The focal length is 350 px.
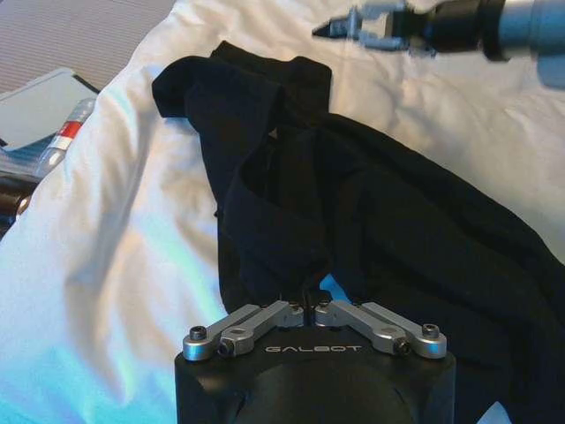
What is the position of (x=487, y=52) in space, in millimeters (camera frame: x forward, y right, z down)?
(310, 185, -146)

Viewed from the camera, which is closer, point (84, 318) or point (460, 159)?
point (84, 318)

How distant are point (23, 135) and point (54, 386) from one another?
0.464 metres

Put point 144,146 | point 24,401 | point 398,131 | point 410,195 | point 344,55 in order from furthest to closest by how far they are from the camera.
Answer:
point 344,55 > point 398,131 > point 144,146 > point 410,195 > point 24,401

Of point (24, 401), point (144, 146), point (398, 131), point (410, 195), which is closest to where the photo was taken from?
point (24, 401)

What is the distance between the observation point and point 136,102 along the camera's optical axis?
1.391ft

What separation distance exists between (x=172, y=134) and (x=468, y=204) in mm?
341

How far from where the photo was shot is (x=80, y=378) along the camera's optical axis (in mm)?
282

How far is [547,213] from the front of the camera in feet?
1.393

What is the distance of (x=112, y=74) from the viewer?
2.285 ft

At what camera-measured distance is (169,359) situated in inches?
11.79

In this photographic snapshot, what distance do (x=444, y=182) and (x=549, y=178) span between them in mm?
201

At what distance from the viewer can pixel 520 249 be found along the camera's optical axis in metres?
0.332

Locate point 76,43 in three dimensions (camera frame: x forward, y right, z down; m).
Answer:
(0.732, -0.438, -0.363)

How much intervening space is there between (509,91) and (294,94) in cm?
37.3

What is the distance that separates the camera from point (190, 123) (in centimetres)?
38.8

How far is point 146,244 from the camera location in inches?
13.61

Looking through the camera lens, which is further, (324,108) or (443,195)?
(324,108)

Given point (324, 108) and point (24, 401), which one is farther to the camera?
point (324, 108)

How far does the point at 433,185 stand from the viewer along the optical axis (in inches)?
14.70

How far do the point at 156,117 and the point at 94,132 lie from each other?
0.071m

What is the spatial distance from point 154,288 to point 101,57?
2.009 ft

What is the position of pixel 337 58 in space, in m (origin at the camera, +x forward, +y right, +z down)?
(0.516, 0.082, -0.233)
